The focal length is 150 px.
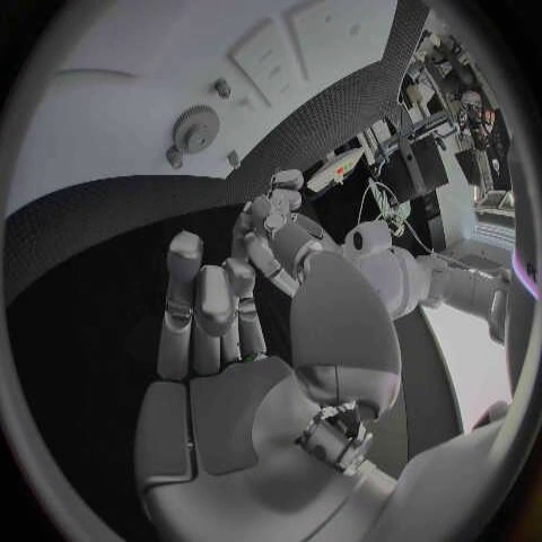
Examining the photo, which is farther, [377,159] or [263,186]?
[377,159]

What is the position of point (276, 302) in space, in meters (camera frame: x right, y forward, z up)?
(0.061, 0.956, -0.161)

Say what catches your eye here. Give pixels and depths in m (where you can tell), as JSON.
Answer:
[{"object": "small gear", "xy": [198, 125], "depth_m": 0.134}, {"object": "board", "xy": [113, 69]}]

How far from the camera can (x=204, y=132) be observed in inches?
5.69

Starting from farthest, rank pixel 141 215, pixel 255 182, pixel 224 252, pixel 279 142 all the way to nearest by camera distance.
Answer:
pixel 224 252 → pixel 255 182 → pixel 279 142 → pixel 141 215

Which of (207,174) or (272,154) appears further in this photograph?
(272,154)

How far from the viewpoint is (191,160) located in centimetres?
19.7

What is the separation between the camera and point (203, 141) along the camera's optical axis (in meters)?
0.156

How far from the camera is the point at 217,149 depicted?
0.698 feet

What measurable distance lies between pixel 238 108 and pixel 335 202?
2493 millimetres

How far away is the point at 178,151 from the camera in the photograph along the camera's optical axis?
15.3cm

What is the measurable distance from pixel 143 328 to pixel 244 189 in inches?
19.74

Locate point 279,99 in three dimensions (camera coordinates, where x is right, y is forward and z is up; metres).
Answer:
(0.019, 0.172, 0.203)

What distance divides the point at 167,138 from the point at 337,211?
8.439ft

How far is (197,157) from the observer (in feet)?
0.653

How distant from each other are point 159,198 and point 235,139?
0.158m

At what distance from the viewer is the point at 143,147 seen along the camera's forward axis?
0.119 metres

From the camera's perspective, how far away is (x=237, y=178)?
359 mm
